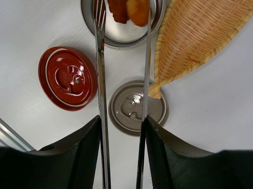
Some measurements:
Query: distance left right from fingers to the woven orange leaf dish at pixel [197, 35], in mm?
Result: Around 119mm right.
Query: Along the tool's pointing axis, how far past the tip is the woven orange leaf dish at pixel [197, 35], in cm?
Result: The woven orange leaf dish at pixel [197, 35] is 15.3cm ahead.
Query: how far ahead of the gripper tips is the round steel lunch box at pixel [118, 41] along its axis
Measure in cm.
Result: Approx. 15.8cm.
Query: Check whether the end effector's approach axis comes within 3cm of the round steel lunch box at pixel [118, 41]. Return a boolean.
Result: True
